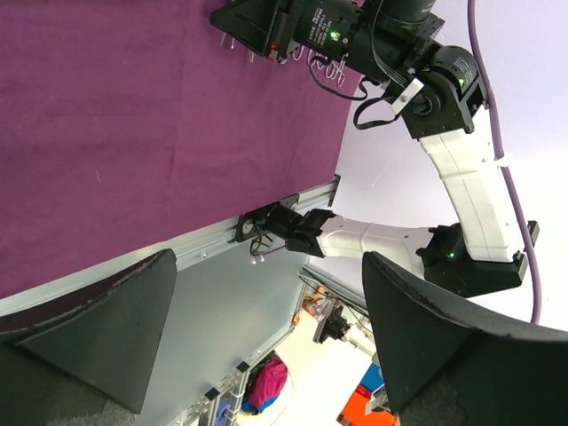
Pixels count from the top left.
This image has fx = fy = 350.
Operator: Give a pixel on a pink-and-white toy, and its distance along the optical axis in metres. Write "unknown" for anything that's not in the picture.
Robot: unknown
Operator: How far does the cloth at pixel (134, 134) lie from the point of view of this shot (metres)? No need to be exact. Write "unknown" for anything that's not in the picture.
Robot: 0.39 m.
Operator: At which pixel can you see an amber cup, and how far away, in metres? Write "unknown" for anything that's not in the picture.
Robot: unknown
